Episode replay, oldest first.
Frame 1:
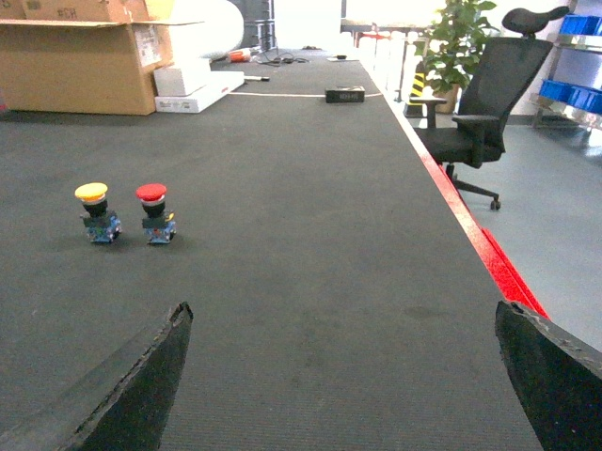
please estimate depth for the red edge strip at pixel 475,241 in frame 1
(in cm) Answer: 55.5
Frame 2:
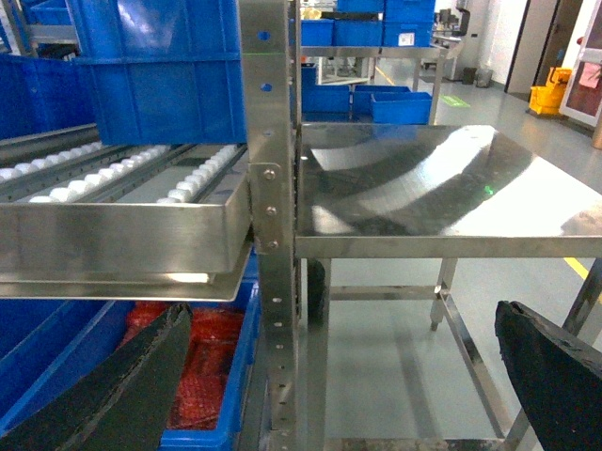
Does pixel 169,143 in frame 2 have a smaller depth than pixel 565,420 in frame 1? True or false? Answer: false
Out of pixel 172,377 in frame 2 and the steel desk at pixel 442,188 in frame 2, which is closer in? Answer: pixel 172,377 in frame 2
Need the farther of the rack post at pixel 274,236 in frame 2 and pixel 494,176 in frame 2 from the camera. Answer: pixel 494,176 in frame 2
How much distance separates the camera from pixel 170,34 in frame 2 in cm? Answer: 70.2
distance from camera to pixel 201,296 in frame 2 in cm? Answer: 36.3
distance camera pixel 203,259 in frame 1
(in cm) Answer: 49.6
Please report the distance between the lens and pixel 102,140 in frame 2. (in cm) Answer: 79.9
